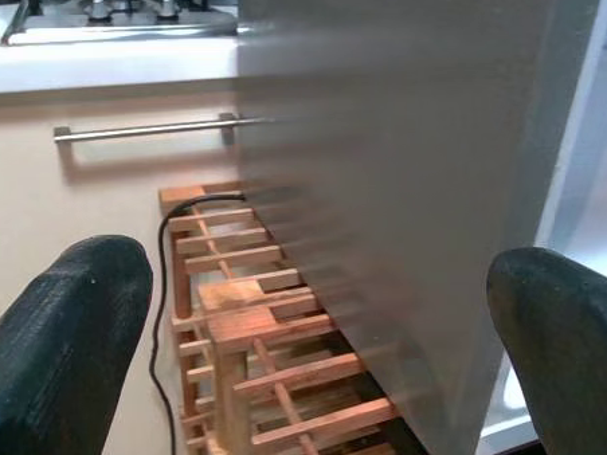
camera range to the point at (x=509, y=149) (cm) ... 22.5
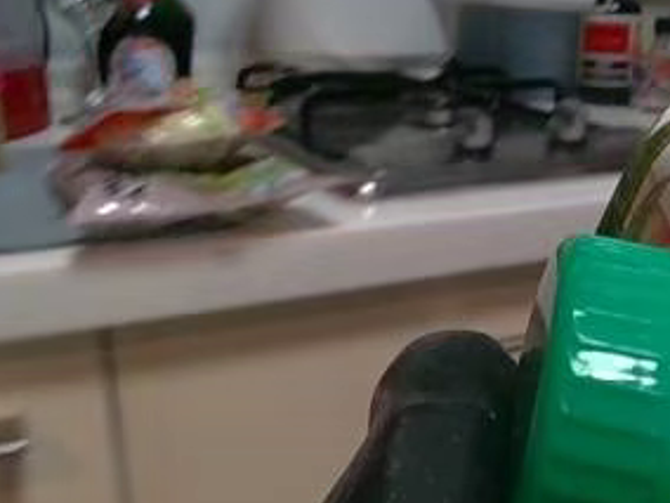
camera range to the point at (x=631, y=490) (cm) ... 6.2
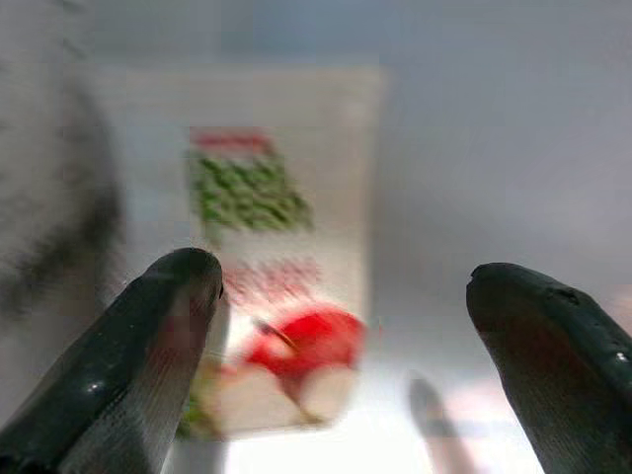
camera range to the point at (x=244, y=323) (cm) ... 12.3
